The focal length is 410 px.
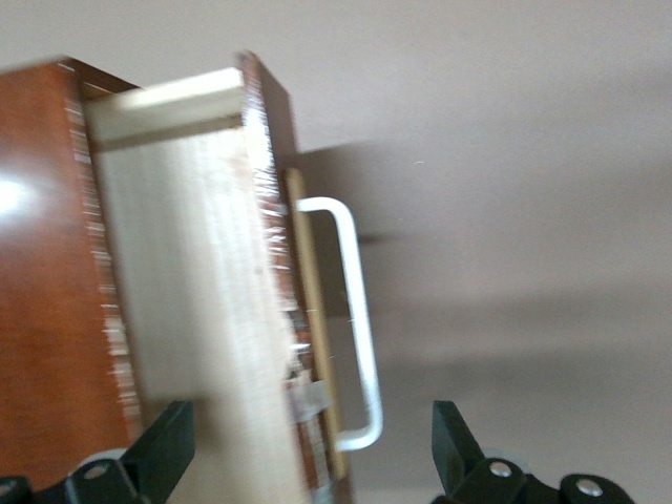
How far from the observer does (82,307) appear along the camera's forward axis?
0.734 feet

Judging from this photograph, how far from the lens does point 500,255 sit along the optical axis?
0.377 metres

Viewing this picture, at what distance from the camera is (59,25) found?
43.3 cm

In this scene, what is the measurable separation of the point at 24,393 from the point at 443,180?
0.350 m

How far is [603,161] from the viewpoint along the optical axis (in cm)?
35.3

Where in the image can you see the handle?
[356, 315]

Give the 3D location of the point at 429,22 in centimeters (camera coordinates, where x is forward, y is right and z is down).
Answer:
(36.6, 8.2, -21.2)

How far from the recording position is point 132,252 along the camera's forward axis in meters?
0.262

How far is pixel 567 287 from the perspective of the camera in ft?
1.211

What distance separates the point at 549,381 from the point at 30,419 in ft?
1.335

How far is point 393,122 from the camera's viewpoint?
0.381 meters

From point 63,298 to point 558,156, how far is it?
0.389 meters

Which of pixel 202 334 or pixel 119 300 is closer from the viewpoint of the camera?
pixel 119 300

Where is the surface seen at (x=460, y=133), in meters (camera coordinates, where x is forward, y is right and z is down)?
(0.371, 0.111, -0.112)

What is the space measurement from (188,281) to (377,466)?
28.8 cm

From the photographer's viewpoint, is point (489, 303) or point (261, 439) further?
point (489, 303)

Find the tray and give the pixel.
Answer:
(188, 293)

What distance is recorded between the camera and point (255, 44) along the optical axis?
397mm

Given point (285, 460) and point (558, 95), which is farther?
point (558, 95)
